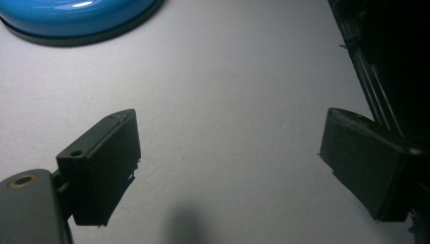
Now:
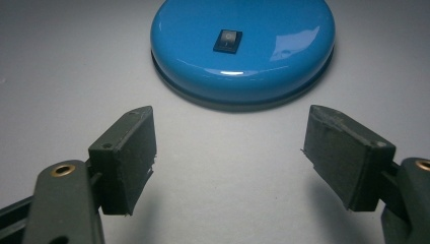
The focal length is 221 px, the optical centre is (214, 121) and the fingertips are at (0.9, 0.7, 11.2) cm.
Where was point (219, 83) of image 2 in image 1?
[66, 18]
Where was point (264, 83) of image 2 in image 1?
[104, 11]
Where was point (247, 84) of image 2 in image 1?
[91, 14]
